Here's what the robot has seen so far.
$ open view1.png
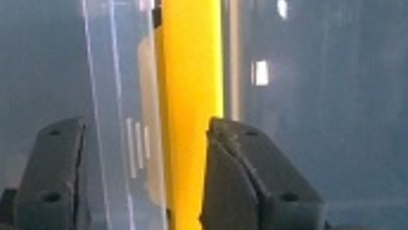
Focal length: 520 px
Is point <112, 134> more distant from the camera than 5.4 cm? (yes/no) Yes.
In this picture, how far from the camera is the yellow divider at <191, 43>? 10.9 cm.
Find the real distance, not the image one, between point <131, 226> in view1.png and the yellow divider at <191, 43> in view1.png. 4.3 cm.
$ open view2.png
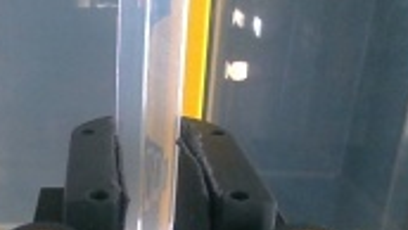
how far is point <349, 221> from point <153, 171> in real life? 13.0 cm.
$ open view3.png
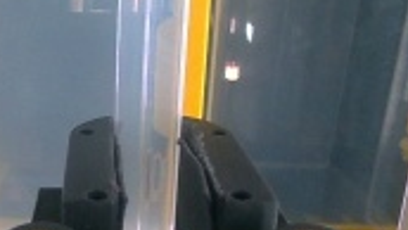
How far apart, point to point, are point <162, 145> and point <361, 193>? 14.5 cm.
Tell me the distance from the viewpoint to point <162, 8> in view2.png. 9.2 cm.
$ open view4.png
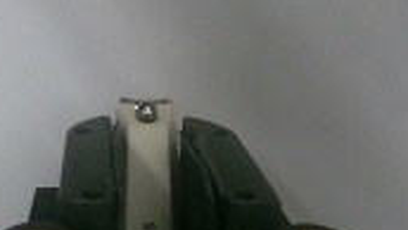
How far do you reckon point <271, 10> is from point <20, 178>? 8.0 cm.
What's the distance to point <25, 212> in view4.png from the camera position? 12.5 cm.
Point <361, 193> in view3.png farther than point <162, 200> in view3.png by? 12.4 cm.
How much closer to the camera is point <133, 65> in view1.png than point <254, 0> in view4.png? 3.6 cm.
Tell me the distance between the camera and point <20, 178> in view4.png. 12.6 cm.
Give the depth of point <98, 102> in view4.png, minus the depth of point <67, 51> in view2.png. -3.4 cm.
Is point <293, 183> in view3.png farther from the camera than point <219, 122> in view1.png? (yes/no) Yes.
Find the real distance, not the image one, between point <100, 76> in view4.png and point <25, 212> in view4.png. 4.0 cm.
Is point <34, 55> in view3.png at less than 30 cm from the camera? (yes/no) Yes.
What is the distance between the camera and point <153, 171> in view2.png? 9.5 cm.
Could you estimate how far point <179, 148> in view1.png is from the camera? 11.5 cm.
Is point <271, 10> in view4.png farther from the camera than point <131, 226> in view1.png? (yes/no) Yes.
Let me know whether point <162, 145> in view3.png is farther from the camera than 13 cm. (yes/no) No.
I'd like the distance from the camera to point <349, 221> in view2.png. 20.5 cm.
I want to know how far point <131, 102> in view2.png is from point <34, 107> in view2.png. 8.9 cm.
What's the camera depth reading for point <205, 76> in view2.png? 18.0 cm.
